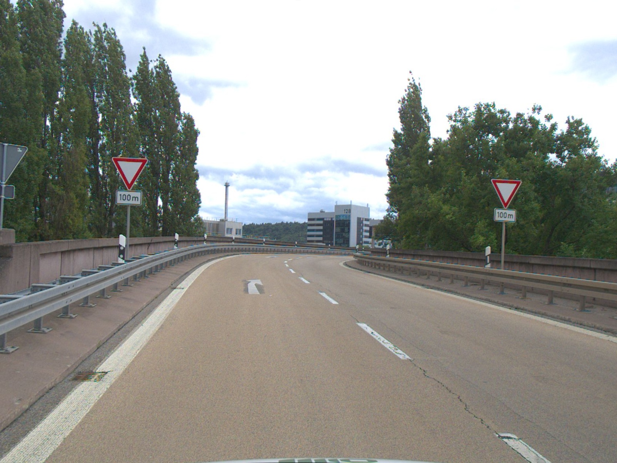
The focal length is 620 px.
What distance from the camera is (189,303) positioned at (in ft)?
41.6

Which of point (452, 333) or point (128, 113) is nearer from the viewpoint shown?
point (452, 333)

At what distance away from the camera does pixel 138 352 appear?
7.74 meters

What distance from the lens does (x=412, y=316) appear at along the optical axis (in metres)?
11.7

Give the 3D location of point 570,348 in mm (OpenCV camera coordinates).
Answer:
(3611, 1534, 8672)

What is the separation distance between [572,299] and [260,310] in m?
7.86

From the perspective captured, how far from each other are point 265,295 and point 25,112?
25450mm

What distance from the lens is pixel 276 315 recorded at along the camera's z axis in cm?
1143

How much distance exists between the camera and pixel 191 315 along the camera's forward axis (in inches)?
434

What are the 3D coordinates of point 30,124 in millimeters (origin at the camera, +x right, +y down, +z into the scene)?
(-15498, -5658, 34371)

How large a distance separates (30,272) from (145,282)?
509 centimetres

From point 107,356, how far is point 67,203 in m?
37.4

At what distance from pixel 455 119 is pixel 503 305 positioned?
64.4 ft

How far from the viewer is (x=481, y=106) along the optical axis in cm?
2916

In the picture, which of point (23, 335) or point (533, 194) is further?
point (533, 194)

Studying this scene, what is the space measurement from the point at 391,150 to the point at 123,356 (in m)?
50.2

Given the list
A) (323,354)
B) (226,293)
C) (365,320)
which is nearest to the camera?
(323,354)

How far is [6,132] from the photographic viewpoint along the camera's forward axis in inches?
1319

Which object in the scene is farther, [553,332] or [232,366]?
[553,332]

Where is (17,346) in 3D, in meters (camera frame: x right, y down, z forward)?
(-3.40, 1.28, 7.20)

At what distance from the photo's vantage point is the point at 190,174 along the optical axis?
58.8m

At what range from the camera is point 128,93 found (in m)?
50.8

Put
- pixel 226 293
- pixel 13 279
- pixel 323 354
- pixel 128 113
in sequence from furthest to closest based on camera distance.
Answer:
pixel 128 113
pixel 226 293
pixel 13 279
pixel 323 354
